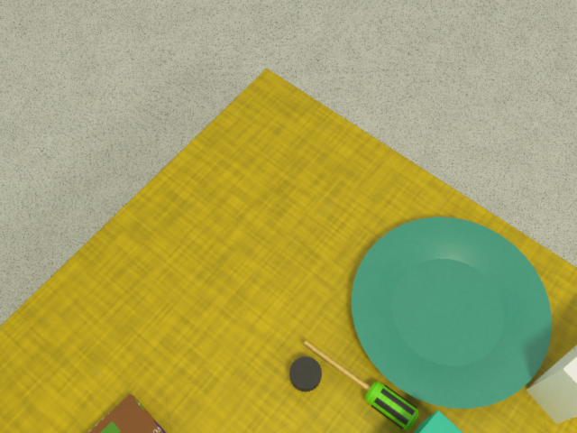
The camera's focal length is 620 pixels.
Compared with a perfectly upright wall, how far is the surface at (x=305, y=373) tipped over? Approx. 90°
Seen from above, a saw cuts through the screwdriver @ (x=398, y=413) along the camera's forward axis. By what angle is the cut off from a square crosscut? Approx. 36°
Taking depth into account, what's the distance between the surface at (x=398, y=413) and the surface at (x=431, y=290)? Approx. 14 centimeters
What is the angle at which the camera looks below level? Approx. 64°
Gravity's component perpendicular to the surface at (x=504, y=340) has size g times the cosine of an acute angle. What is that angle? Approx. 21°
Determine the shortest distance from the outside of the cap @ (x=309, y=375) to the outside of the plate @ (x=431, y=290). Approx. 5 centimeters
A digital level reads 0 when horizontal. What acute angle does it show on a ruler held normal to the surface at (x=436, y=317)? Approx. 90°
